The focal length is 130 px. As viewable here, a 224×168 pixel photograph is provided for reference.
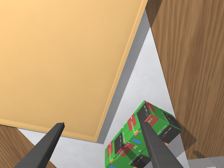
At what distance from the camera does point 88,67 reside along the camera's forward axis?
0.193 metres

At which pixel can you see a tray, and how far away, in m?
(63, 61), 0.188 m

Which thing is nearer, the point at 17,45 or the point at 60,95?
the point at 17,45

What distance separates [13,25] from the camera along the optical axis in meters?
0.166

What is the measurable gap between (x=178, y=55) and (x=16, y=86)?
251mm

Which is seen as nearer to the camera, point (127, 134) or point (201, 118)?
point (127, 134)

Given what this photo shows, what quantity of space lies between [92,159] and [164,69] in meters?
0.238

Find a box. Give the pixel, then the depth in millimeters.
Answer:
(132, 138), 210 millimeters

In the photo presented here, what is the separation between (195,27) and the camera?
18.0 centimetres

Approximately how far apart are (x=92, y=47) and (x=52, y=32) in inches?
2.17

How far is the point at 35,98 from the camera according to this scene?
0.212 m

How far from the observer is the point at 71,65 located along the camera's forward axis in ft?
0.627

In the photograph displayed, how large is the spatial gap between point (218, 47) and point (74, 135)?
274mm

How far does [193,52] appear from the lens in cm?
19.5

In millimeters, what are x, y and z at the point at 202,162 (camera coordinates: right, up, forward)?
(365, -317, 531)

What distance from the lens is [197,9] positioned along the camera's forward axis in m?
0.171

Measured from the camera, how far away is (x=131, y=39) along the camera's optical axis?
0.172 m

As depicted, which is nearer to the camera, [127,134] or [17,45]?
[17,45]

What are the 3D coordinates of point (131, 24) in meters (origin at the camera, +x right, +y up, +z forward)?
(0.026, 0.078, 0.171)
